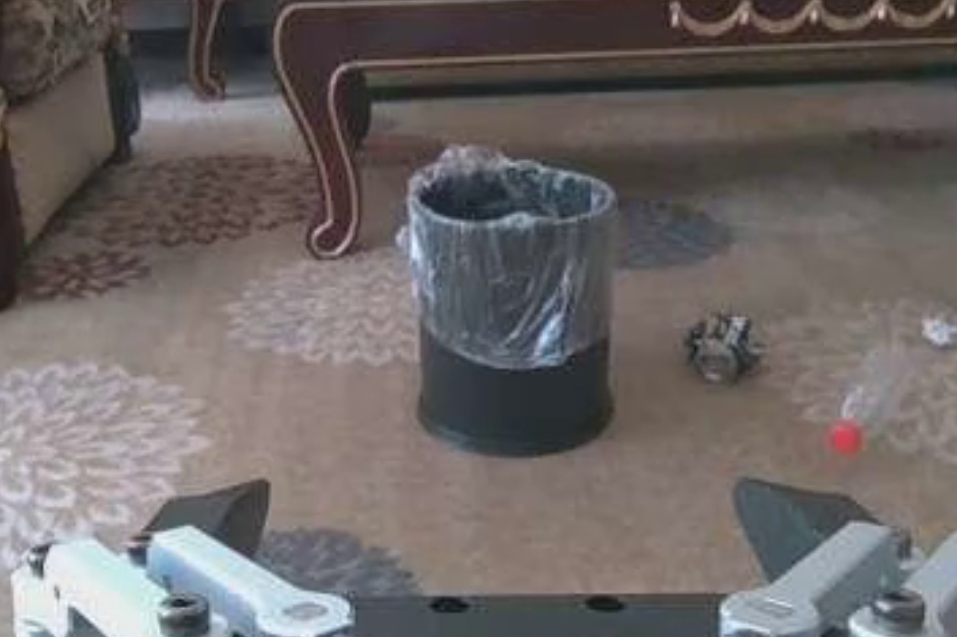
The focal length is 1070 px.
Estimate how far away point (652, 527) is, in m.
1.018
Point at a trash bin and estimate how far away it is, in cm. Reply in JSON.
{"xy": [511, 304], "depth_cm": 108.8}
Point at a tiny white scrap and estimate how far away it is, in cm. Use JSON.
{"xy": [939, 326], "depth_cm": 138.5}
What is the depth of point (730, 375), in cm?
128.2
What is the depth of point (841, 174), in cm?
208.8
